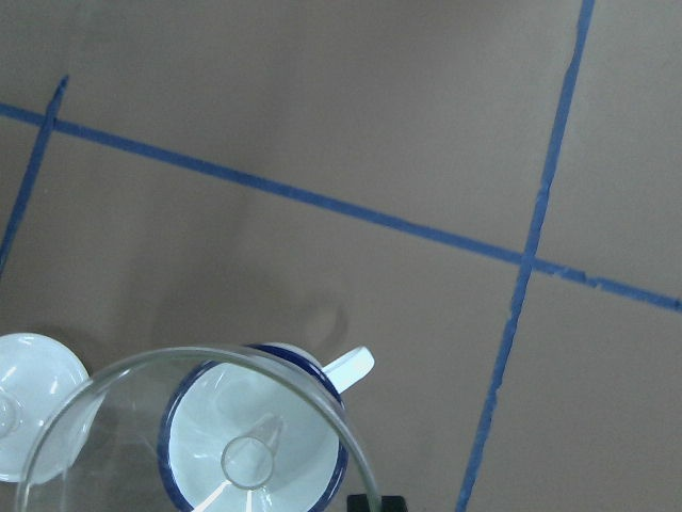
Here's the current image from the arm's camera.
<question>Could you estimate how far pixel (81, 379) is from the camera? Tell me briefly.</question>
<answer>Estimated at 37.4 centimeters.</answer>
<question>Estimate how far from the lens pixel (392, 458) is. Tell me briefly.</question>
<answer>About 38.1 centimeters.</answer>
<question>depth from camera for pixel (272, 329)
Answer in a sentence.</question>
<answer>It's about 38.6 centimeters away.</answer>
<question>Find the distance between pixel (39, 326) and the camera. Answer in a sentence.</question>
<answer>I'd estimate 38.3 centimeters.</answer>
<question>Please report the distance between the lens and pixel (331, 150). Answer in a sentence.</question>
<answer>It's 39.7 centimeters away.</answer>
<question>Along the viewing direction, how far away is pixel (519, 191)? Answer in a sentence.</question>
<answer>The camera is 39.8 centimeters from pixel (519, 191).</answer>
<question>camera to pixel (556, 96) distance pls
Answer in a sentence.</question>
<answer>That's 40.4 centimeters.</answer>
